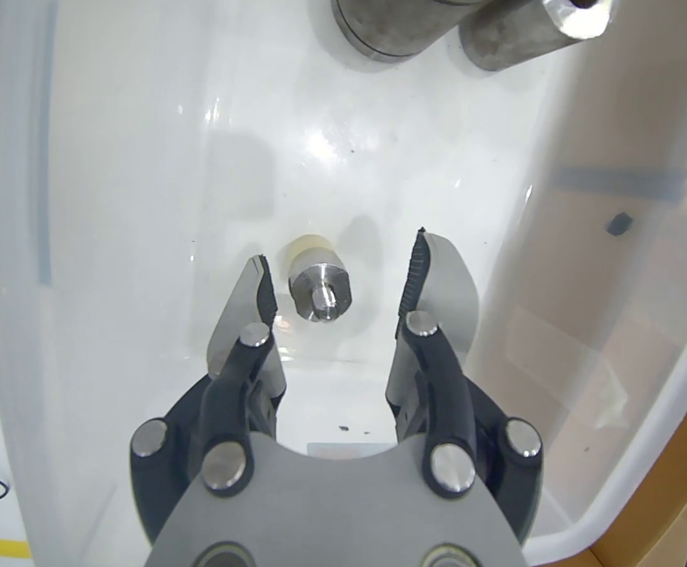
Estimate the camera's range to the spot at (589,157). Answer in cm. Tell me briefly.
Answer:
Looks like 13.3 cm.
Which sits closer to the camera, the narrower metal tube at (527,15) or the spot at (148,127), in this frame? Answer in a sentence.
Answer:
The nearer one is the narrower metal tube at (527,15).
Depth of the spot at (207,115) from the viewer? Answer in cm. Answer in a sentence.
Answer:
I'd estimate 12.5 cm.
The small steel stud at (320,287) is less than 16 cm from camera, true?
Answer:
Yes.
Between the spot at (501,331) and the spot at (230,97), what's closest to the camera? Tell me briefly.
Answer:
the spot at (230,97)
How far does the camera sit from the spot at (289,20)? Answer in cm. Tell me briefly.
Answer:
Around 11.6 cm.
